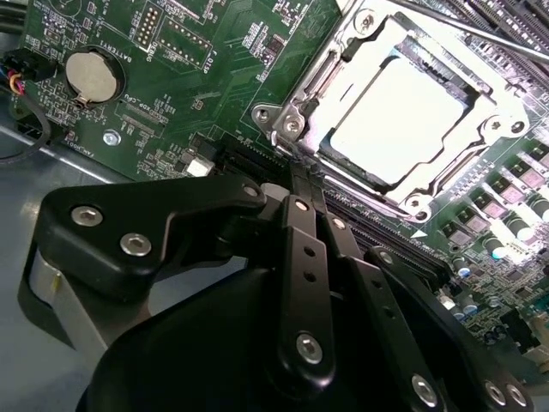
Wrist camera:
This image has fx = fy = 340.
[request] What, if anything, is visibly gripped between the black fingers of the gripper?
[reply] Nothing clearly visible
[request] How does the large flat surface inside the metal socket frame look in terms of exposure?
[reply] Overexposed, washed out white
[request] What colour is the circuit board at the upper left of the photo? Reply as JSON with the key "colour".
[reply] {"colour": "green"}
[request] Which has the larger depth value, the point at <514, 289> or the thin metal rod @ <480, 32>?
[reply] The point at <514, 289>.
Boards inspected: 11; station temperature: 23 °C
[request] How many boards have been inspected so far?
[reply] 11 boards
